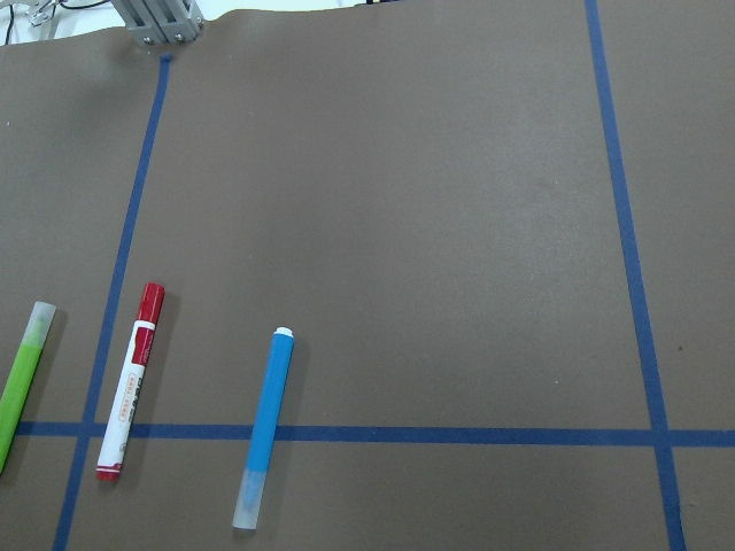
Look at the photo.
What depth would a depth sensor at the camera report for point (316, 82)?
~19.2 in
i need the depth for point (262, 232)
~17.1 in
Estimate how far from the lens point (329, 40) is.
~19.9 in
Estimate the extra distance from the camera to point (188, 88) compared with point (247, 237).
~2.9 in
At what distance from the camera does point (711, 414) appear?
~13.1 in
Estimate the distance between the camera and point (419, 364).
~14.6 in
